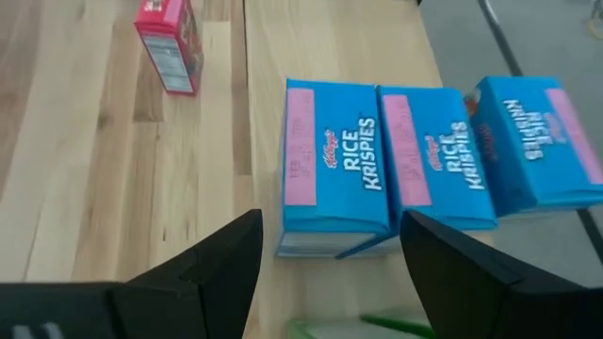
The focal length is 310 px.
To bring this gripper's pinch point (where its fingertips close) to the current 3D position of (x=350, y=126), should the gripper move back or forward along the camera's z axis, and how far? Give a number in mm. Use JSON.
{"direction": "forward", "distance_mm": 23}

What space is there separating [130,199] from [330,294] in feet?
0.92

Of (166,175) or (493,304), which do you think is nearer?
(493,304)

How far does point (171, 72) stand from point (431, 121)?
35.2 cm

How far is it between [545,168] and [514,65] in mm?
2044

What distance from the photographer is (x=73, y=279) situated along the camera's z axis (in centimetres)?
32.8

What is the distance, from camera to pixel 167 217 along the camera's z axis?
366 mm

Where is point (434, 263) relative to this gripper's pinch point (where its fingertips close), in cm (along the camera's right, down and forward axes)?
(2.4, 0.6, -2.7)

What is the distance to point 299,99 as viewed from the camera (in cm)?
13.5

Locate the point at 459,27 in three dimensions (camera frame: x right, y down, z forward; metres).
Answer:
(0.917, -0.859, 1.798)

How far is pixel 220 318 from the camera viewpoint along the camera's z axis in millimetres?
67

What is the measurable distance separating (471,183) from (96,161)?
417mm

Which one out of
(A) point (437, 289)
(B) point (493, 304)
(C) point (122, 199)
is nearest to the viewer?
(B) point (493, 304)

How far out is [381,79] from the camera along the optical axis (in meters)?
0.30

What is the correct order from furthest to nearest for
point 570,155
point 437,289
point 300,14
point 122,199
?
point 122,199 > point 300,14 > point 570,155 > point 437,289

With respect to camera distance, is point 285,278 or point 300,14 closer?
point 285,278

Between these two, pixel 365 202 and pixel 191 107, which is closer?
pixel 365 202

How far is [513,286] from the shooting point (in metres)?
0.06

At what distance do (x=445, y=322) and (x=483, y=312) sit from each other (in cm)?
1.7

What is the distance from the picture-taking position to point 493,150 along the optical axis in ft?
0.52

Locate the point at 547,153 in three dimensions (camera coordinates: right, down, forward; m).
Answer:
(0.114, -0.009, 0.141)

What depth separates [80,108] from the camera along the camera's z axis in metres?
0.40

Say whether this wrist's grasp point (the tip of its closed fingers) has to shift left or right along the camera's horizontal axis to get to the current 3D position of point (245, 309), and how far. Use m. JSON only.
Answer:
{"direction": "left", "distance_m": 0.027}

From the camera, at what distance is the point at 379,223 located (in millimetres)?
119

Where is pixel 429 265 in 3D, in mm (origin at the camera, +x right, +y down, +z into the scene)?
(35, 26, 85)

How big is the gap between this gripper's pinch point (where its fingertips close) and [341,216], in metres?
0.008

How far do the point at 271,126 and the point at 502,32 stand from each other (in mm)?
2159
